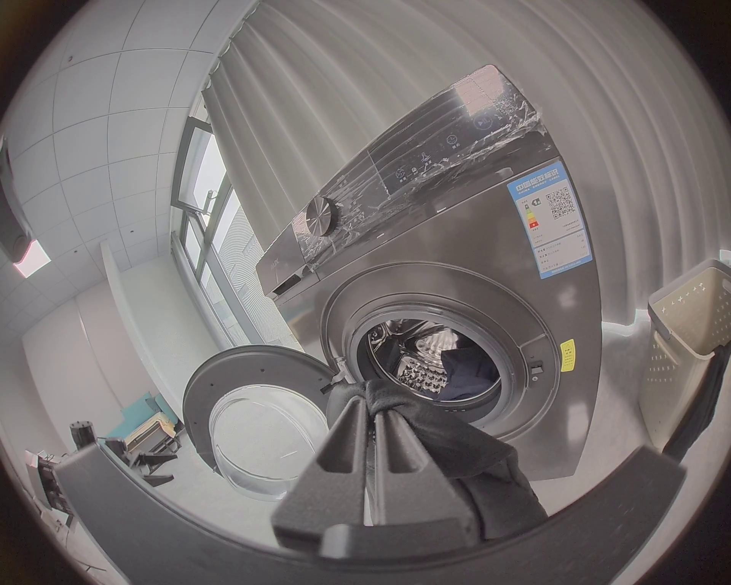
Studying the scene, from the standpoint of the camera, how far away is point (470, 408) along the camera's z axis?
1.205 ft

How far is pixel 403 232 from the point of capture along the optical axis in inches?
9.43

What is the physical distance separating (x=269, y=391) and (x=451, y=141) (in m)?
0.525

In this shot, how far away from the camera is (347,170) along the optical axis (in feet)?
0.800

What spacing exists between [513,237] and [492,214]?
0.108ft

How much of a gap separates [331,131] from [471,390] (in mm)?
1048

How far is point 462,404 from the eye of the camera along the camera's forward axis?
0.390 metres

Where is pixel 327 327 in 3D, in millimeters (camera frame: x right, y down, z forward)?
(-82, 77, 416)

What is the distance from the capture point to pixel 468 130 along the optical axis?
151 millimetres

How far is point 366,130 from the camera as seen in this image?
2.188 ft

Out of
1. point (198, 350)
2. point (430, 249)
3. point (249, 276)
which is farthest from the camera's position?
point (198, 350)

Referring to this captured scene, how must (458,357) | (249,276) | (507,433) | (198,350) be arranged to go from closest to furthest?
1. (507,433)
2. (458,357)
3. (249,276)
4. (198,350)

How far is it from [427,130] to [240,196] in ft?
4.621

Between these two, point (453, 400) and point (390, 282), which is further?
point (453, 400)

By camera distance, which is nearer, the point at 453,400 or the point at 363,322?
the point at 363,322

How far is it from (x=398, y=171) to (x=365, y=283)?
0.169 meters

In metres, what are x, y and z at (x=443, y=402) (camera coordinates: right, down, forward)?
(0.187, 0.269, 0.422)

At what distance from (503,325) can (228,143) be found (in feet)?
5.898

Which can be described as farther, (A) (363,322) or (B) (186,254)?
(B) (186,254)

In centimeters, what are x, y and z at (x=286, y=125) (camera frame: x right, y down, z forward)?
(-40.4, -84.7, 78.4)

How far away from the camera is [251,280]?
2.070 metres

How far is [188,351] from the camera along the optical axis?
2.579 m

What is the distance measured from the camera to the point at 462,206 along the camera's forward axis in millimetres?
193
